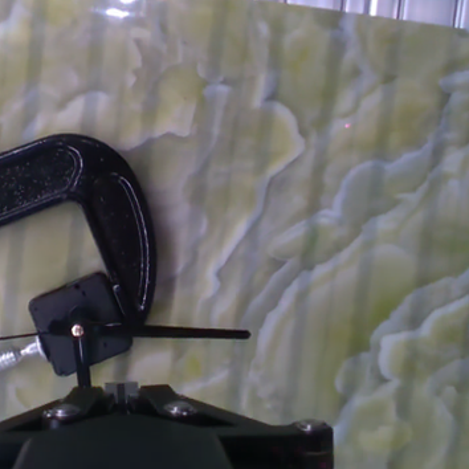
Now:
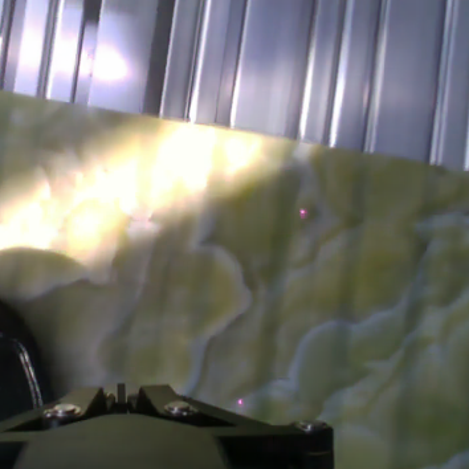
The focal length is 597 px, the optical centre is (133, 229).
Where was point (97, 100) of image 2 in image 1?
out of view
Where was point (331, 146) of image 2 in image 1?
[372, 15]
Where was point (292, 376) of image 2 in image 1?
[336, 205]
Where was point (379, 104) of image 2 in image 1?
out of view
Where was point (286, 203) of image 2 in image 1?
[334, 64]
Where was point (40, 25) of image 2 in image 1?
out of view
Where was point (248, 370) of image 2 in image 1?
[301, 200]
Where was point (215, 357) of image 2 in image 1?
[275, 191]
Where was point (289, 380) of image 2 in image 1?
[334, 208]
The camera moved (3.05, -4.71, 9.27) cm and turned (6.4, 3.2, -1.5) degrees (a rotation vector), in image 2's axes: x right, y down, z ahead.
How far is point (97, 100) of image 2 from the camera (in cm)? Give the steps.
Same point in image 1: out of view, so can't triangulate
Depth ~ 32.6 cm
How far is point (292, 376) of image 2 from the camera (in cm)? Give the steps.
Same point in image 1: (336, 205)
Lens distortion: small
With the camera's turn undone = (336, 205) rotated by (-6.4, -3.2, 1.5) degrees = (300, 276)
Parallax in y = 276 - 376 = -100 px
Pixels from centre = 276 - 229 = 47 px
Depth = (focal length * move down - pixels from centre * move ahead) / parallax = (597 * (-4.71) - 47 * 9.27) / (-100) = (-2811.87 - 435.69) / (-100) = -3247.56 / (-100) = 32.5 cm
